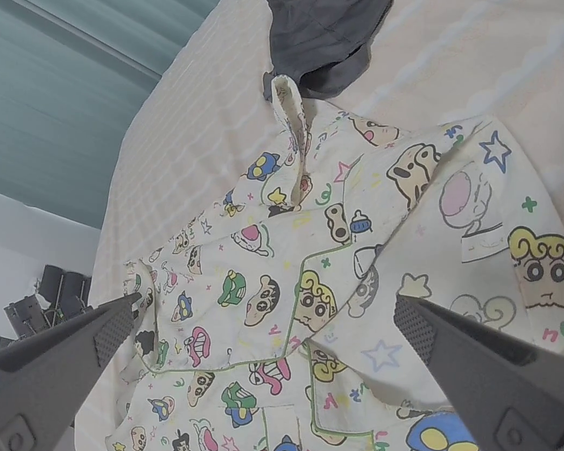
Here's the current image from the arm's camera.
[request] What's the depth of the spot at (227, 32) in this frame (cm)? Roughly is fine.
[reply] About 64cm
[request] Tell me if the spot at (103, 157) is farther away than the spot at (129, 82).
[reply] Yes
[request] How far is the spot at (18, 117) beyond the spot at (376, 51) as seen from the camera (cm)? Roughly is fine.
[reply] About 99cm
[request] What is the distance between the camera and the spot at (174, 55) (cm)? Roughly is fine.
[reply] About 125cm
